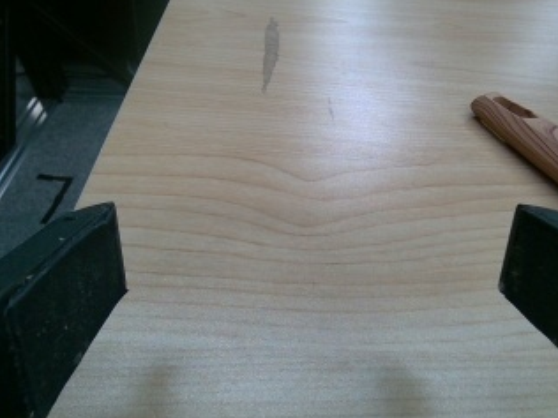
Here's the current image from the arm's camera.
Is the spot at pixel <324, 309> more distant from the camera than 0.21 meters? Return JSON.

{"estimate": false}

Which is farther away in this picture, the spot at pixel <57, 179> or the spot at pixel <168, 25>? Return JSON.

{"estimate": "spot at pixel <57, 179>"}

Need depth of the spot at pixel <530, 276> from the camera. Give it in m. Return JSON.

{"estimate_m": 0.076}

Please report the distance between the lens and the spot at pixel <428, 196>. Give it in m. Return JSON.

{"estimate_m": 0.163}

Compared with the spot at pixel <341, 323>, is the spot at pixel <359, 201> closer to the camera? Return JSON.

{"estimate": false}

